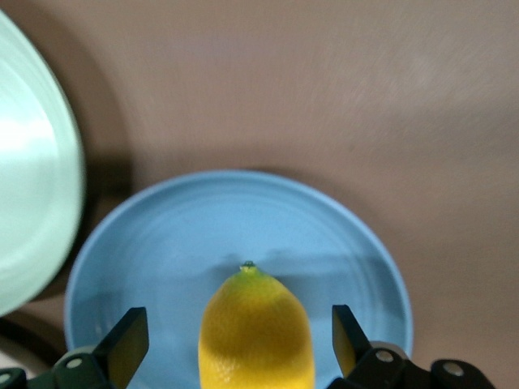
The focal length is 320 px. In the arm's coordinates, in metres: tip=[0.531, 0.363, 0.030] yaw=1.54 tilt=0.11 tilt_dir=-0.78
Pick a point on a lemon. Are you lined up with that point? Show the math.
Lemon: at (255, 340)
Where the gripper would land: (240, 309)
Error right in the image ≈ 0.009 m
Error up in the image ≈ -0.001 m
Image right, in the arm's axes = (cos(yaw), sin(yaw)) = (cos(1.54), sin(1.54)) = (0.031, 1.000)
Image up, in the arm's axes = (-sin(yaw), cos(yaw)) = (-1.000, 0.031)
Move = error right * image right + error up * image up = 0.009 * (0.031, 1.000) + (-0.001) * (-1.000, 0.031) = (0.001, 0.009) m
Goal = tip + move = (0.531, 0.363) + (0.001, 0.009) = (0.532, 0.372) m
Length of the move = sqrt(0.001^2 + 0.009^2) = 0.009 m
Lined up (within 0.02 m)? 0.009 < 0.02, so yes
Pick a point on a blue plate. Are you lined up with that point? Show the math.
Blue plate: at (165, 250)
Where the gripper would land: (240, 309)
Error right in the image ≈ -0.050 m
Error up in the image ≈ 0.021 m
Image right, in the arm's axes = (cos(yaw), sin(yaw)) = (cos(1.54), sin(1.54)) = (0.031, 1.000)
Image up, in the arm's axes = (-sin(yaw), cos(yaw)) = (-1.000, 0.031)
Move = error right * image right + error up * image up = -0.050 * (0.031, 1.000) + 0.021 * (-1.000, 0.031) = (-0.023, -0.049) m
Goal = tip + move = (0.531, 0.363) + (-0.023, -0.049) = (0.508, 0.314) m
Length of the move = sqrt((-0.023)^2 + (-0.049)^2) = 0.054 m
Lined up (within 0.02 m)? 0.054 >= 0.02, so no
